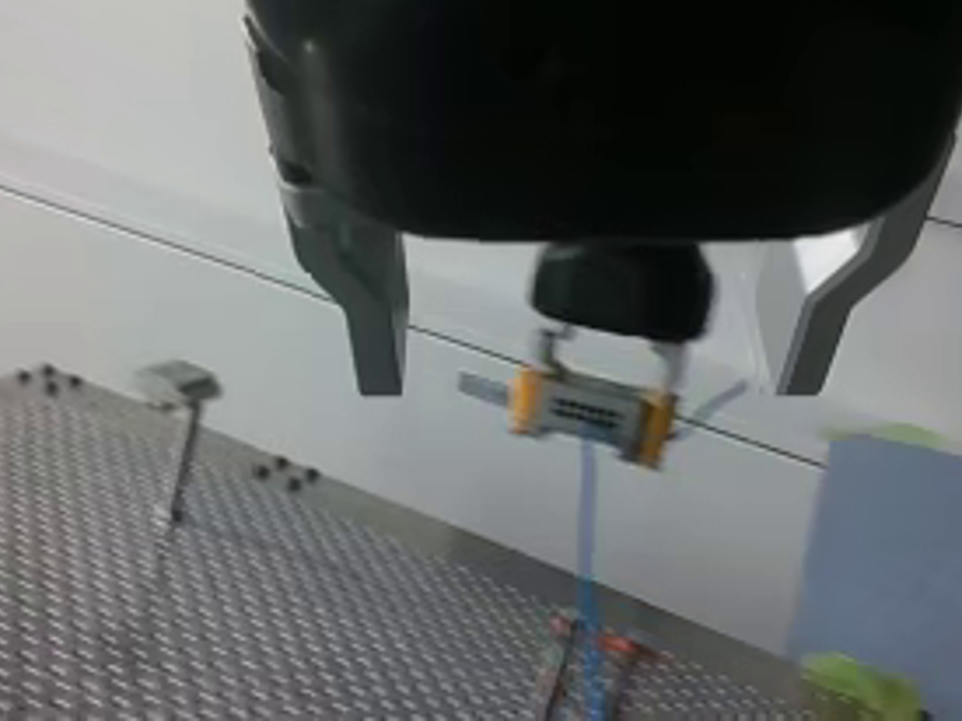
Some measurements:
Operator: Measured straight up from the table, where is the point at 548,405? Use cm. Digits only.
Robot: 24.0
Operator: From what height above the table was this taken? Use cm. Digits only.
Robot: 37.5
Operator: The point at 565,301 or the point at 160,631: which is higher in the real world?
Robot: point at 565,301
